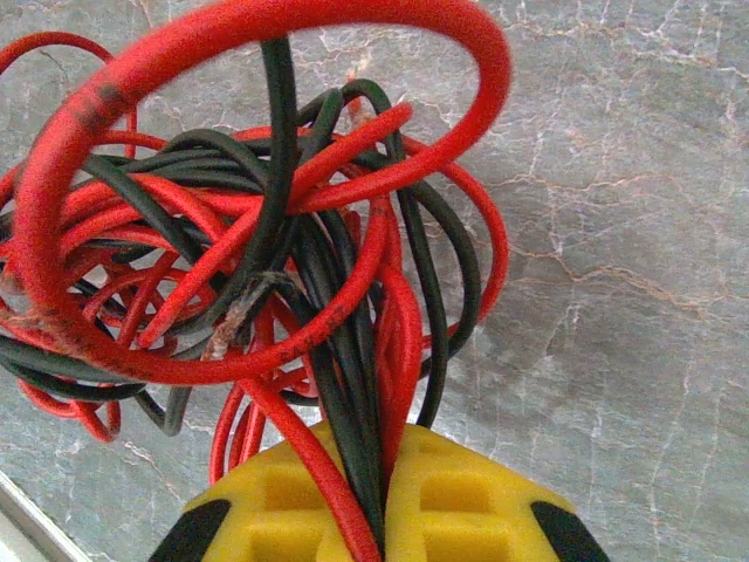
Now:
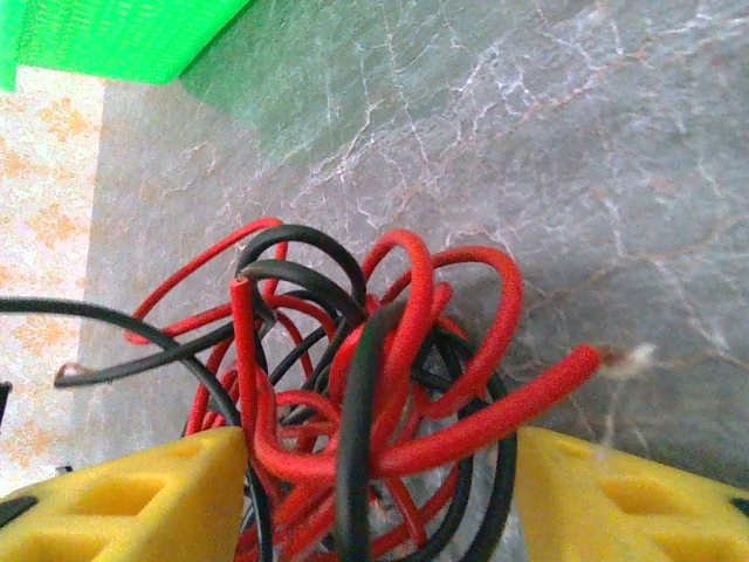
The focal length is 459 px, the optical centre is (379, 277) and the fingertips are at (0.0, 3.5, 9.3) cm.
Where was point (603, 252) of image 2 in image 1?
[520, 167]
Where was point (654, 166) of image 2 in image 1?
[579, 124]
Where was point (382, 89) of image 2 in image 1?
out of view
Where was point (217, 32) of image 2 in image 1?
out of view
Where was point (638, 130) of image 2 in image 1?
[582, 92]
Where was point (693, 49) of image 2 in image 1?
[642, 54]
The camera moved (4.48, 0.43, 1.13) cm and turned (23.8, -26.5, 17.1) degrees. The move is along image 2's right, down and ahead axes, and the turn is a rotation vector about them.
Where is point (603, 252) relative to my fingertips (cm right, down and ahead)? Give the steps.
Same point in image 1: (520, 167)
Lens distortion: small
Corrected for the turn = (520, 167) rotated by (-23.8, 26.5, -17.1) degrees = (779, 274)
Shift in x = 779 - 603 = 176 px
Pixels from centre = 779 - 379 = 400 px
Depth = (focal length * move right - pixels from centre * move ahead) / shift = (459 * 4.48 - 400 * 1.13) / 176 = (2056.32 - 452) / 176 = 1604.32 / 176 = 9.1 cm
Right of the camera = (x - centre x) * depth / focal length = (603 - 379) * 9.1 / 459 = 4.4 cm
Down from the camera = (y - centre y) * depth / focal length = (252 - 277) * 9.1 / 459 = -0.5 cm
From the fingertips = (right, down, depth) - fingertips = (4.4, -0.5, 9.1) - (0.0, 3.5, 9.3) = (4.4, -4.0, -0.2) cm
If I closed now, would that point be between the fingertips? no
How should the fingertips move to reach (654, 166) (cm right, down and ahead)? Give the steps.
Same point in image 1: (579, 124)
Lens distortion: small
Corrected for the turn = (579, 124) rotated by (-23.8, 26.5, -17.1) degrees = (834, 200)
Shift in x = 834 - 654 = 180 px
Pixels from centre = 834 - 379 = 455 px
Depth = (focal length * move right - pixels from centre * move ahead) / shift = (459 * 4.48 - 455 * 1.13) / 180 = (2056.32 - 514.15) / 180 = 1542.17 / 180 = 8.6 cm
Right of the camera = (x - centre x) * depth / focal length = (654 - 379) * 8.6 / 459 = 5.2 cm
Down from the camera = (y - centre y) * depth / focal length = (166 - 277) * 8.6 / 459 = -2.1 cm
From the fingertips = (right, down, depth) - fingertips = (5.2, -2.1, 8.6) - (0.0, 3.5, 9.3) = (5.2, -5.6, -0.7) cm
If I closed now, would that point be between the fingertips? no
